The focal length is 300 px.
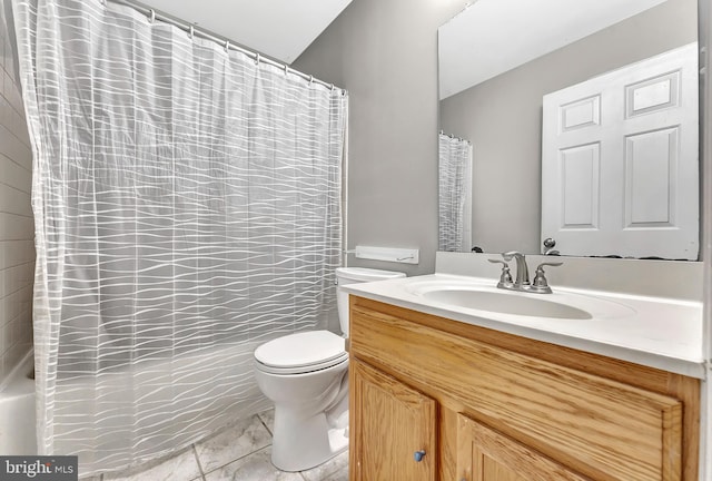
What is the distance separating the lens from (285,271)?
5.45ft

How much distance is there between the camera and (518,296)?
3.06 ft

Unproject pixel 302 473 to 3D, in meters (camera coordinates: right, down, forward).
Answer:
(-0.22, 0.95, 1.21)

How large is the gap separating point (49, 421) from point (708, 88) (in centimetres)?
178

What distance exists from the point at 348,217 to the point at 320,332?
724 millimetres

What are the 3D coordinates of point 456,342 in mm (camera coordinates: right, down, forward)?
(232, 235, 684)

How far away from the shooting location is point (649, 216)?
0.83m

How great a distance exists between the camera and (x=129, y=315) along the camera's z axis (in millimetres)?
1189

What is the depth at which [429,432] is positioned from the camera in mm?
730

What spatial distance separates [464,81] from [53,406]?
197cm

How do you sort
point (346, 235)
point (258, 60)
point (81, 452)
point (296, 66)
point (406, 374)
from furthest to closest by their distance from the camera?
point (296, 66) → point (346, 235) → point (258, 60) → point (81, 452) → point (406, 374)

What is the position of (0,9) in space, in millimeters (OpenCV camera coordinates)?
(-1314, -854, 1097)

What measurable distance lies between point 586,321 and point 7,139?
2.03m

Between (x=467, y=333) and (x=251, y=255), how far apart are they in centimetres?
117

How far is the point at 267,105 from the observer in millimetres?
1566

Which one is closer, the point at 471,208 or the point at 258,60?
the point at 471,208

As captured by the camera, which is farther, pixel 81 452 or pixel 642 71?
pixel 81 452

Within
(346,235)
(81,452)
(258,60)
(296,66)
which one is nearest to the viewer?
(81,452)

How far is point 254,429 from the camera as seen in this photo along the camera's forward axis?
4.88 ft

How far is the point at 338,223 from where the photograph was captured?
1.87 m

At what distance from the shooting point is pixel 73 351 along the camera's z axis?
1080mm

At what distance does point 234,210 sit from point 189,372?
0.77 metres
